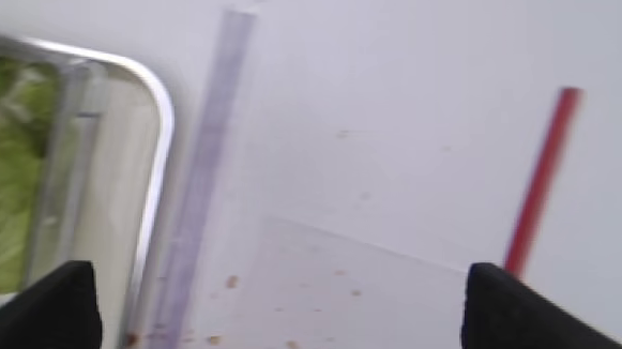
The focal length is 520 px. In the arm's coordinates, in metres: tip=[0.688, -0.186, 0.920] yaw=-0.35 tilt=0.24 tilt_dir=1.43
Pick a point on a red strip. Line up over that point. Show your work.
Red strip: at (569, 100)
Where the gripper would land: (294, 182)
Gap right in the picture ~ 0.135 m
Gap up in the picture ~ 0.043 m
Picture right, in the arm's axes = (cos(yaw), sin(yaw)) = (cos(-0.35), sin(-0.35)) = (0.939, -0.343)
Picture up, in the arm's axes = (-sin(yaw), cos(yaw)) = (0.343, 0.939)
Move = gap right * picture right + gap up * picture up = 0.135 * (0.939, -0.343) + 0.043 * (0.343, 0.939) = (0.142, -0.006) m
Target = tip + move = (0.688, -0.186) + (0.142, -0.006) = (0.830, -0.192) m
Length of the move = sqrt(0.142**2 + (-0.006)**2) = 0.142 m
Lined up before the move (within 0.02 m)? 0.142 >= 0.02, so no
